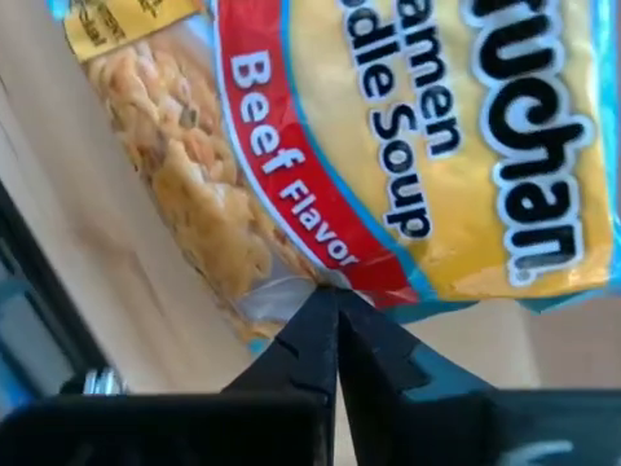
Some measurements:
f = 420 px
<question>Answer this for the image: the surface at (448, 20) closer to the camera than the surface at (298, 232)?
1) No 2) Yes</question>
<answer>2</answer>
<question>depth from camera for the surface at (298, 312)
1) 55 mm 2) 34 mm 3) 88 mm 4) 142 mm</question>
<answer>3</answer>
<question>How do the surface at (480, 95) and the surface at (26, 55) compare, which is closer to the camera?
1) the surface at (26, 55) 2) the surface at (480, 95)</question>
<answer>2</answer>
